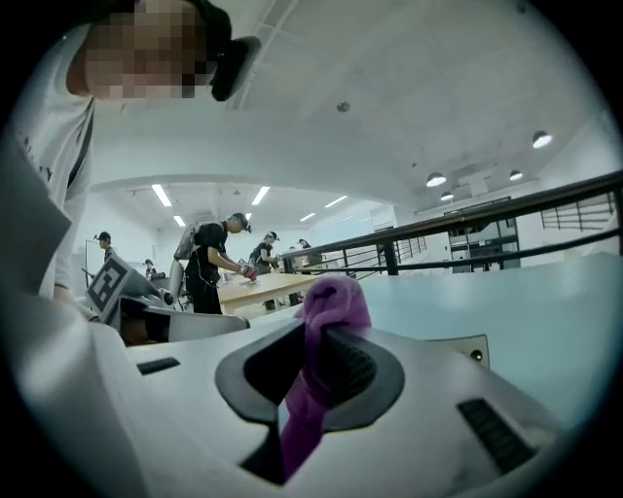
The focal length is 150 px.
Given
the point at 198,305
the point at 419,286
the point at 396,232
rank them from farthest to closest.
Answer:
the point at 198,305
the point at 396,232
the point at 419,286

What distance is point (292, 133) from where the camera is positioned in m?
2.298

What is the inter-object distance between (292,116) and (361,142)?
1.709 meters

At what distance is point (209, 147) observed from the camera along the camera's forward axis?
1.555 m

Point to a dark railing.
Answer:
(486,228)

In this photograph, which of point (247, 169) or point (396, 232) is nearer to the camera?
point (396, 232)

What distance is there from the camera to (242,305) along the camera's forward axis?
0.855 meters

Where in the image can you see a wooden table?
[259,284]

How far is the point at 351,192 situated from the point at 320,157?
103.7 centimetres

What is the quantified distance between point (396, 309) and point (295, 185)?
243.7 cm

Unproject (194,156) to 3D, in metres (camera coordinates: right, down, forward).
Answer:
(-1.568, -1.189, 1.441)

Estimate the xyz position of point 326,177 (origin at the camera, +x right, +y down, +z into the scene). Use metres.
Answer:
(0.273, -1.341, 2.711)

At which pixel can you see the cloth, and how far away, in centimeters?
[334,302], 9.3 centimeters

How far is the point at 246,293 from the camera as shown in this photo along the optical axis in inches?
37.31

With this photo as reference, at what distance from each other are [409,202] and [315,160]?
4512 millimetres

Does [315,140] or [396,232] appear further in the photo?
[315,140]

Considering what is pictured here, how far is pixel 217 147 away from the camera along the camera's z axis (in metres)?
1.616

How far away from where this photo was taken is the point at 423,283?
520mm

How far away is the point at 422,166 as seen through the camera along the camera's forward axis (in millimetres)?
3527

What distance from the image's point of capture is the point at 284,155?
7.261 feet
